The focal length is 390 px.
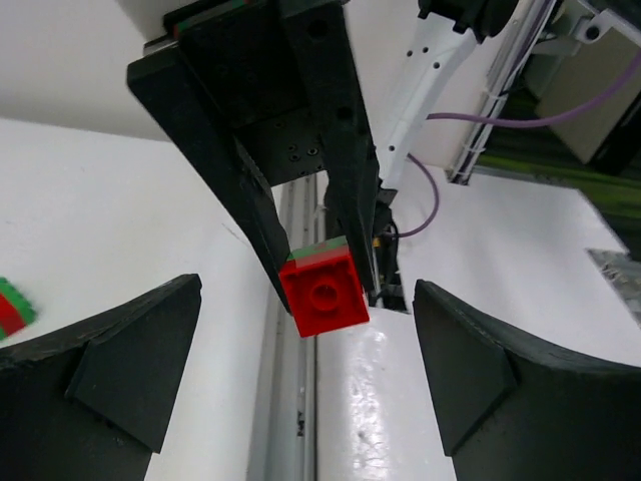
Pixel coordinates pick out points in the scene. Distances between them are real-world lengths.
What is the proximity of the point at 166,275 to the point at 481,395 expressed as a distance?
49.7cm

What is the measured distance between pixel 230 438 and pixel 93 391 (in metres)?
0.350

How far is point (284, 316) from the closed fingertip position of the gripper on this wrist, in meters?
0.377

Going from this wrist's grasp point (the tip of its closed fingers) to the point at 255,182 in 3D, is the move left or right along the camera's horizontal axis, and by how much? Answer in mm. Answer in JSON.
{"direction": "left", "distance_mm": 24}

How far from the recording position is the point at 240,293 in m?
0.522

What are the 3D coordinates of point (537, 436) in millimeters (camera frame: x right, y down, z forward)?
(36, 32, 65)

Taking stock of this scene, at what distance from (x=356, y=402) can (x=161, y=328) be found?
361mm

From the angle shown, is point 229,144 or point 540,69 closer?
point 229,144

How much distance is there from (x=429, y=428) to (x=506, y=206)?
20.60 inches

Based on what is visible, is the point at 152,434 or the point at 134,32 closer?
the point at 152,434

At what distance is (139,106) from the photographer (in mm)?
745

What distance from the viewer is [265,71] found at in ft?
0.518

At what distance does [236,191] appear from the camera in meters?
0.166

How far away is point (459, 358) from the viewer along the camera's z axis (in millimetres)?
101

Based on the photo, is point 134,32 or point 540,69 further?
point 540,69

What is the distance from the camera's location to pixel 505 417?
0.076 m

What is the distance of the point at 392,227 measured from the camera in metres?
0.559

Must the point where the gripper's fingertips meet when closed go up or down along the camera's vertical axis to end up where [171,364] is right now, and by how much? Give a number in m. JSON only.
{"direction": "down", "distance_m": 0.021}

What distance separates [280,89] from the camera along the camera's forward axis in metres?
0.167

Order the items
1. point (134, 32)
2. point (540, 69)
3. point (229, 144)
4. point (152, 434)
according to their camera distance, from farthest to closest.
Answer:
point (540, 69)
point (134, 32)
point (229, 144)
point (152, 434)

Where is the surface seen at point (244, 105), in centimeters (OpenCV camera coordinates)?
(-3.3, -6.0, 17.0)

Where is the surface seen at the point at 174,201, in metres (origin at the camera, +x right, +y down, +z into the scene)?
(-0.234, -0.068, 0.630)

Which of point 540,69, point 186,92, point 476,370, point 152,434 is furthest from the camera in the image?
point 540,69

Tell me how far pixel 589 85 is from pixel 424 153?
10.526ft

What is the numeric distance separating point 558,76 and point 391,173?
12.578ft

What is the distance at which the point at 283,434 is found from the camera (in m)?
0.410

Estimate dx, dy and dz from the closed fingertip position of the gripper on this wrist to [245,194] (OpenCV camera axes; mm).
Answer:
(-25, -37, 17)
